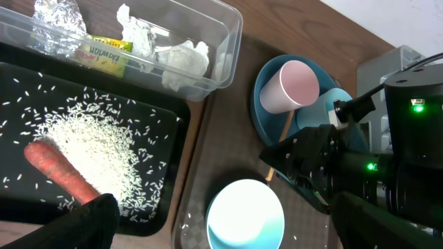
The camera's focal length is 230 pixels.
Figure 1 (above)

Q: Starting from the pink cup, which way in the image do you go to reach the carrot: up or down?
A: Down
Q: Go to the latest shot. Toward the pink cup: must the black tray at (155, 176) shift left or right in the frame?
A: Right
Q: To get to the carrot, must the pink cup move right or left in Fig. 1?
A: Left
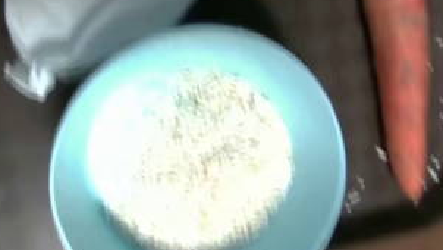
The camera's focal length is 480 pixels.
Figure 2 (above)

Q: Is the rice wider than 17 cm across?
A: No
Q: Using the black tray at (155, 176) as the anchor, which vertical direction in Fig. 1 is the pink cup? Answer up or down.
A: Up
